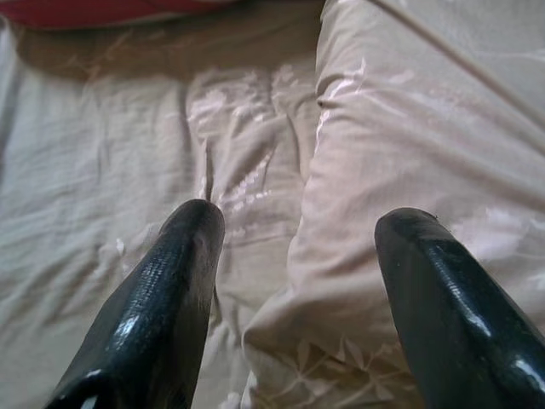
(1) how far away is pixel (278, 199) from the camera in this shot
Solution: 0.44 meters
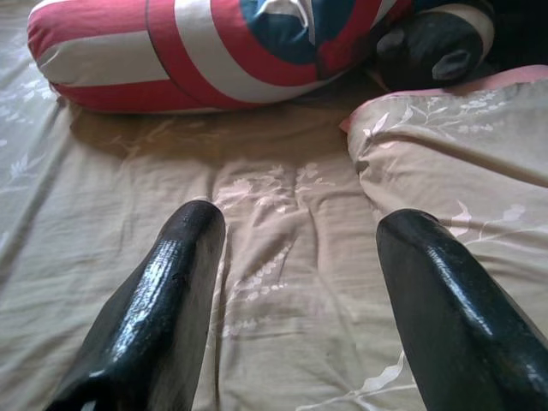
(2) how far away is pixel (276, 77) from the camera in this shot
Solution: 0.58 meters
